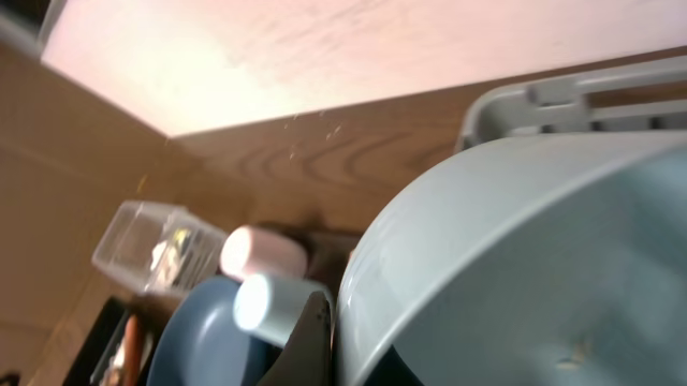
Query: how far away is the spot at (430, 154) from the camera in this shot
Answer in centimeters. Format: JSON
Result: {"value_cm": 39.1}
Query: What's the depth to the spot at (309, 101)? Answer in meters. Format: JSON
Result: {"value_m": 0.565}
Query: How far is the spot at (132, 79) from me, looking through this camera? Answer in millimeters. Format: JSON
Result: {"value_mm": 755}
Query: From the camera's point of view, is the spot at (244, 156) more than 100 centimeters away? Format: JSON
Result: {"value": false}
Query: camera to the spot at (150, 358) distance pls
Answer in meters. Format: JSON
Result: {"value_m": 0.528}
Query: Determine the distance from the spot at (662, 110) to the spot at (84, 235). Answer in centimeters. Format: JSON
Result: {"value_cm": 117.6}
